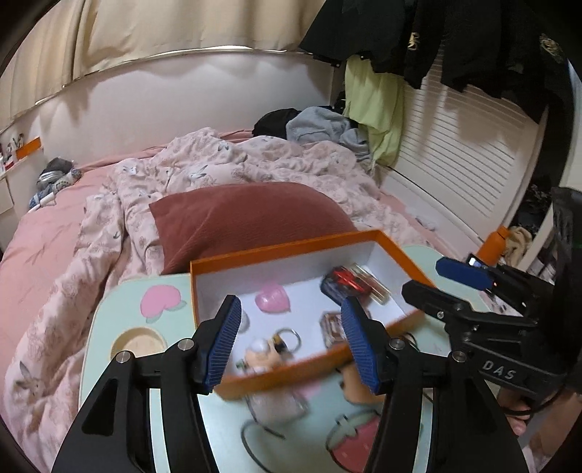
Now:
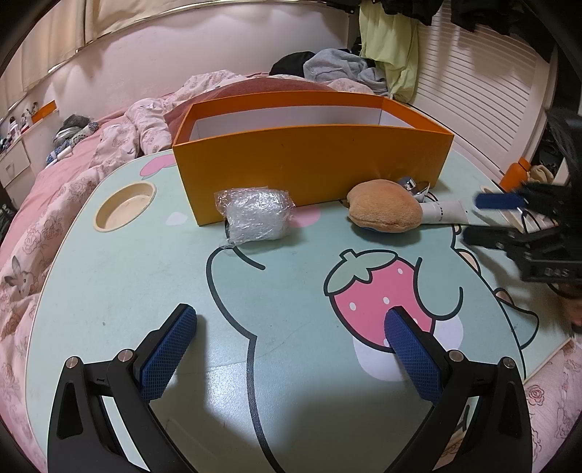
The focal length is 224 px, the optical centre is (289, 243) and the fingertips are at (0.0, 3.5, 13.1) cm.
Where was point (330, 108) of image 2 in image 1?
[324, 253]
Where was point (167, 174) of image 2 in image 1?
[171, 322]
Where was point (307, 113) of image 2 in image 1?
[303, 262]
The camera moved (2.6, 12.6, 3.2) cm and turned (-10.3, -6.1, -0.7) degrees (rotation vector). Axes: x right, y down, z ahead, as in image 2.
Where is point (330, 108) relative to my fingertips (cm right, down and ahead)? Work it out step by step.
Same point in image 1: (324, 253)
Lens distortion: too large to triangulate
Estimated depth ~ 23.2 cm
Right of the camera ~ 4.9 cm
Down from the camera ~ -16.3 cm
Offset = (right, down, depth) - fingertips = (4.9, -16.3, 23.2) - (0.0, 3.5, 13.1) = (4.9, -19.8, 10.1) cm
Between the fingers? no
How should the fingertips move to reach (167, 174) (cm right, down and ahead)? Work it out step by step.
Same point in image 1: (171, 322)
Lens distortion: too large to triangulate
Estimated depth ~ 21.5 cm
Right of the camera ~ -13.6 cm
Down from the camera ~ -7.7 cm
Offset = (right, down, depth) - fingertips = (-13.6, -7.7, 21.5) - (0.0, 3.5, 13.1) = (-13.6, -11.2, 8.4) cm
Between the fingers? no
